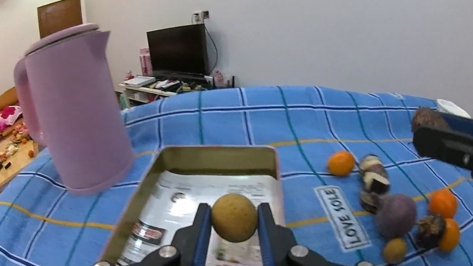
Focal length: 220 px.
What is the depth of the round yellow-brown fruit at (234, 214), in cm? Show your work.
Physical span ≈ 2.6 cm
Edge pixels: (234, 193), (234, 242)
Span in pixels = 242 - 193 = 49 px
Distance = focal length · physical span / span in pixels = 220 · 2.6 / 49 = 11.7 cm
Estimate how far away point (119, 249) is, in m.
0.176
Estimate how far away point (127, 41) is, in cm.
233.5
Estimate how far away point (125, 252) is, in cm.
18.3
